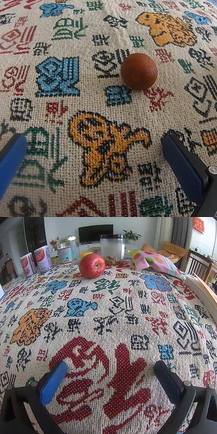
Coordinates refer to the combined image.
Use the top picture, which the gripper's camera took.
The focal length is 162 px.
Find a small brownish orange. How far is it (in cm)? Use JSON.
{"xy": [139, 71], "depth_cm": 12.2}
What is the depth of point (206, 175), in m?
0.058
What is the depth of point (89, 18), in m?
0.217
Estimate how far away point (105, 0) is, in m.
0.252
